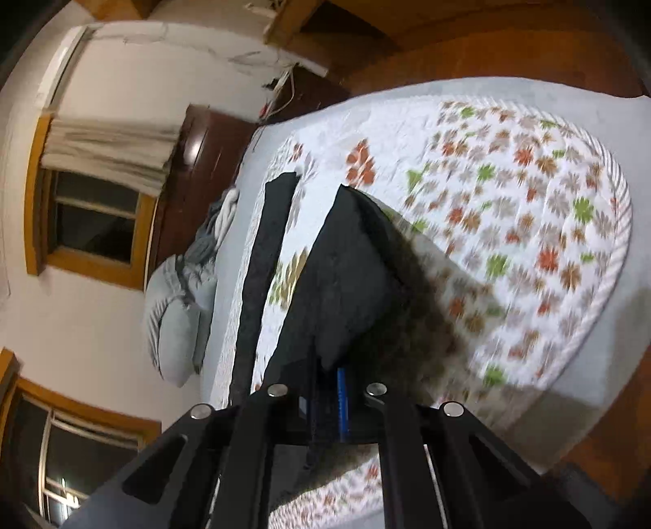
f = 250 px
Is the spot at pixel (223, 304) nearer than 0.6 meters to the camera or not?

No

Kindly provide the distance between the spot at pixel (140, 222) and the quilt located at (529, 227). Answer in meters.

2.41 meters

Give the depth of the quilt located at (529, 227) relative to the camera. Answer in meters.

0.09 meters

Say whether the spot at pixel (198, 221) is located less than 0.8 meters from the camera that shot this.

No

